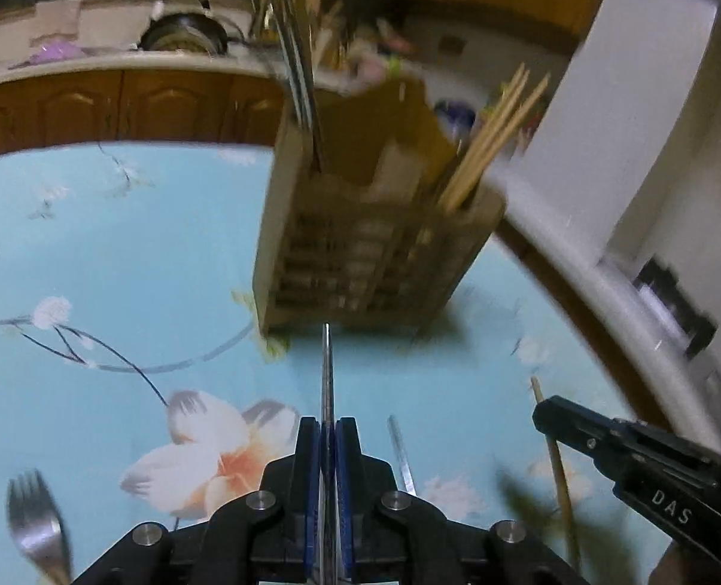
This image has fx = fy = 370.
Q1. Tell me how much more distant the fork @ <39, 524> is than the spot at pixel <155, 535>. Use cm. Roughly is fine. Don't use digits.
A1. Four centimetres

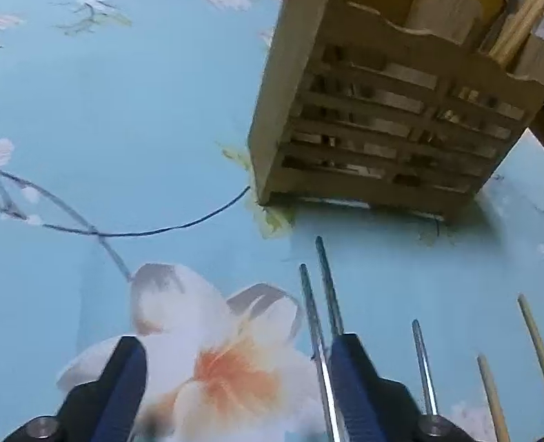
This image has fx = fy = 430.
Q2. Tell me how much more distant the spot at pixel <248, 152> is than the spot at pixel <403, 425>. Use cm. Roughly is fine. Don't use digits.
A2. Seventeen centimetres

